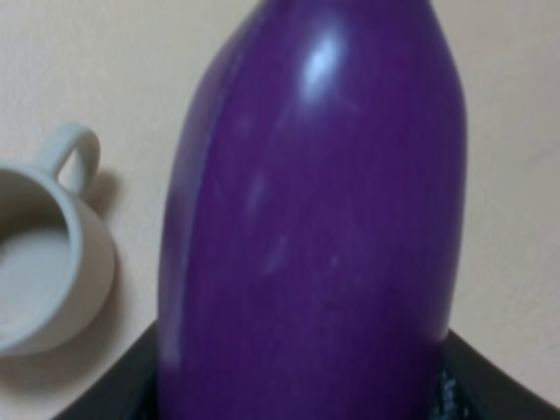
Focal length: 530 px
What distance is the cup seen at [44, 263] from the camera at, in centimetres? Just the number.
17.9
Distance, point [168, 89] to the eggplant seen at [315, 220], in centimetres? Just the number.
14.5
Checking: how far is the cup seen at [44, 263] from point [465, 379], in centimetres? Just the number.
14.6
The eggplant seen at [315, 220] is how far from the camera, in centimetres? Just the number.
6.8
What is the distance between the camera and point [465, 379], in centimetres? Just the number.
8.0
